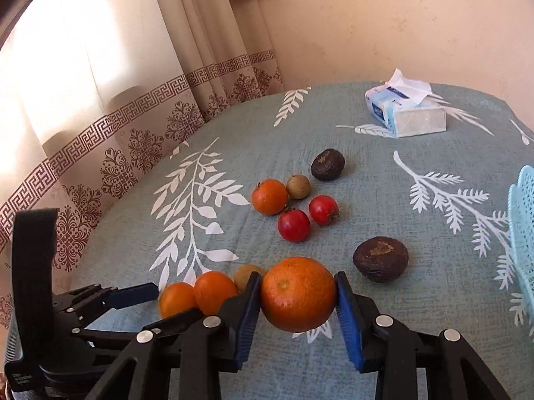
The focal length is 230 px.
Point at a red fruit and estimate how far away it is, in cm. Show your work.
Position in the image: (293, 223)
Edges: (293, 209), (293, 242)
Span in the image = 242 - 209 = 33 px
Real span ~ 2.9 cm
Distance = focal length * real span / span in the image = 230 * 2.9 / 33 = 20.2 cm
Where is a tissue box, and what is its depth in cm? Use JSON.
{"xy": [403, 117], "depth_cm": 26.8}
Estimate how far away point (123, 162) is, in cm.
38.1
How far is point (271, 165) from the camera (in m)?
0.314
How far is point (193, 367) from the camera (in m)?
0.053
